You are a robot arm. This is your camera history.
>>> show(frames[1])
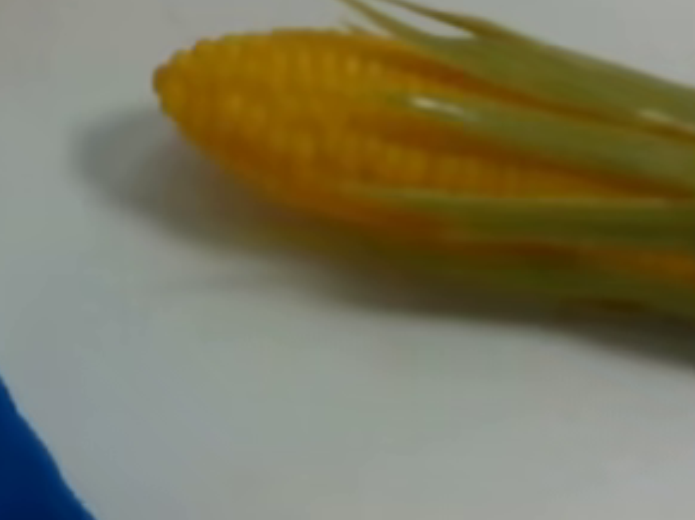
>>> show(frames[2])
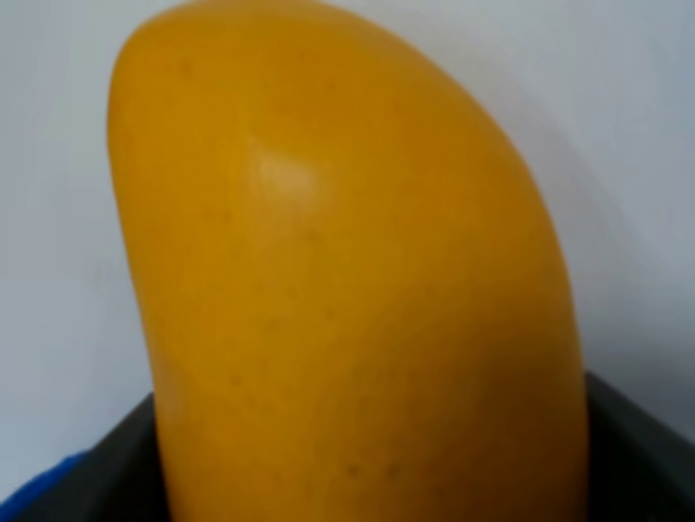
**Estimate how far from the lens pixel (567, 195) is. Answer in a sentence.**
The estimated depth of pixel (567, 195) from the camera is 115 mm.

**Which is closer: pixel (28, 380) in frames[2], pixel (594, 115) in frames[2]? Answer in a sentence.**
Between pixel (28, 380) in frames[2] and pixel (594, 115) in frames[2], the one closer to the camera is pixel (594, 115) in frames[2].

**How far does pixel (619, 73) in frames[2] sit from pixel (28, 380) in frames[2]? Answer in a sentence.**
The Euclidean distance from pixel (28, 380) in frames[2] to pixel (619, 73) in frames[2] measures 145 mm.

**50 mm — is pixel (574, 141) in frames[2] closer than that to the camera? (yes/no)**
No

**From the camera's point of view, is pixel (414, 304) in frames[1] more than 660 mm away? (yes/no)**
No

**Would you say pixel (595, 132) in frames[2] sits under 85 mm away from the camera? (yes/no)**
No

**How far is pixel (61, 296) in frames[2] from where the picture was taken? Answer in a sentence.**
Pixel (61, 296) in frames[2] lies at roughly 149 mm from the camera.

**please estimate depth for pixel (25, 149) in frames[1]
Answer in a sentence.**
The z-distance from the camera to pixel (25, 149) in frames[1] is 313 mm.

